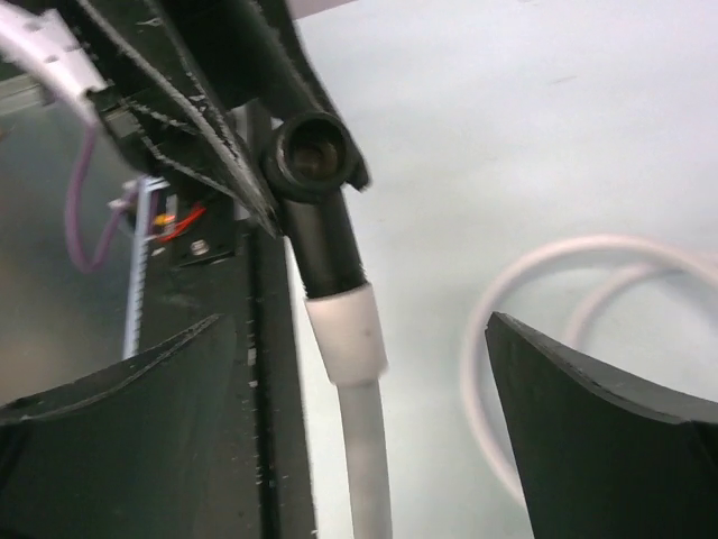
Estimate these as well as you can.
<question>Find the true width of the white collar.</question>
<answer>roughly 20 mm</answer>
<question>what depth is the white hose at</question>
<answer>roughly 144 mm</answer>
